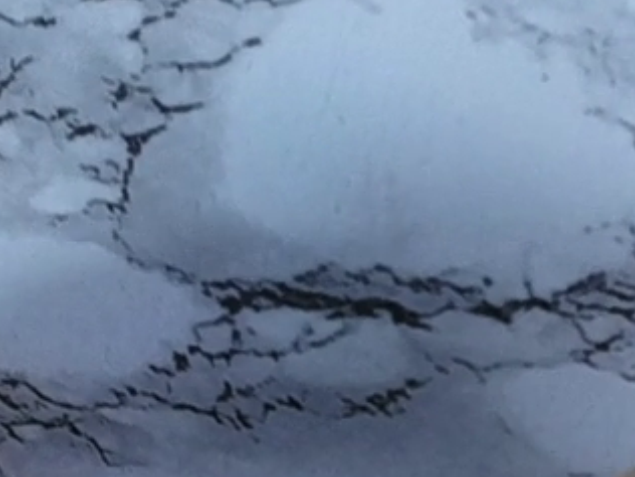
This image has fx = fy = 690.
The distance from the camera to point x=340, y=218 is 4.0 inches.
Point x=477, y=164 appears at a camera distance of 3.9 inches.
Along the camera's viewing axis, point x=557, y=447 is 3.8 inches out.
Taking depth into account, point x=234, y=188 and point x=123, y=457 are 1.9 inches apart.
